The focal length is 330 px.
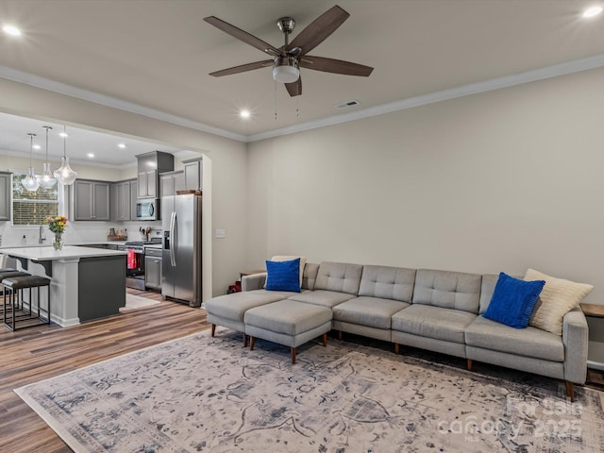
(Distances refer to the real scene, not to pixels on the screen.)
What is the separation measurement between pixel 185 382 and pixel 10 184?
6.96m

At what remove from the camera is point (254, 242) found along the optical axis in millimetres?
5801

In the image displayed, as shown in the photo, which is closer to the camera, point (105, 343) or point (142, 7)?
point (142, 7)

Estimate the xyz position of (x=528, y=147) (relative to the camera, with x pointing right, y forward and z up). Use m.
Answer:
(2.33, 3.44, 0.81)

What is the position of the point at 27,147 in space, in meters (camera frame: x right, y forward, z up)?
(-5.54, 6.77, 1.59)

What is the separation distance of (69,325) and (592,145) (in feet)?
20.6

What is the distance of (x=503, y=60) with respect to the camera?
3.14m

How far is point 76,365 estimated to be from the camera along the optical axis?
323cm

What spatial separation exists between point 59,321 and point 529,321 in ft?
18.1

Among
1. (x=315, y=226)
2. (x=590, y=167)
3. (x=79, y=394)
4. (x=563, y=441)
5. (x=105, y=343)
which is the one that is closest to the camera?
(x=563, y=441)

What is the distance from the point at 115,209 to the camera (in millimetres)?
8688

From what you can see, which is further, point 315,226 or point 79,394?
point 315,226

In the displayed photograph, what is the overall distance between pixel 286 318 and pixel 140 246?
508cm

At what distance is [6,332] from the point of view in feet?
13.8

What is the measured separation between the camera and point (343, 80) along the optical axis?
3555mm

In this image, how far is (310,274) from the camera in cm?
469

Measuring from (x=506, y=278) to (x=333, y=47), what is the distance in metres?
2.65

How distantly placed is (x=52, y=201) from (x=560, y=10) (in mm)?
9529

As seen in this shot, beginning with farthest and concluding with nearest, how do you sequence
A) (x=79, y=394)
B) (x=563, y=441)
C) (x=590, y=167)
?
1. (x=590, y=167)
2. (x=79, y=394)
3. (x=563, y=441)

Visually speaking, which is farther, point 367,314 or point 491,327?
point 367,314

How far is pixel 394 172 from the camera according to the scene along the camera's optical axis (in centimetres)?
432

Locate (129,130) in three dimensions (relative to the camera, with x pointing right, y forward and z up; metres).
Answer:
(-2.17, 4.21, 1.20)

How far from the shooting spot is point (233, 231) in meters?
5.66
